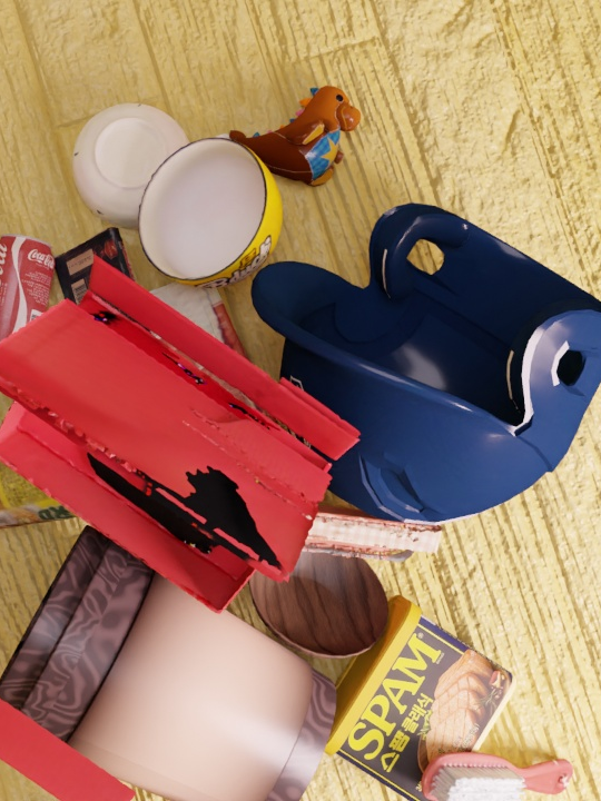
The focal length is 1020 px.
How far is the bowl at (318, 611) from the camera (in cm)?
82.5
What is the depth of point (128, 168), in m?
0.833
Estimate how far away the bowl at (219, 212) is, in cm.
81.7
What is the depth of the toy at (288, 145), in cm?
87.4
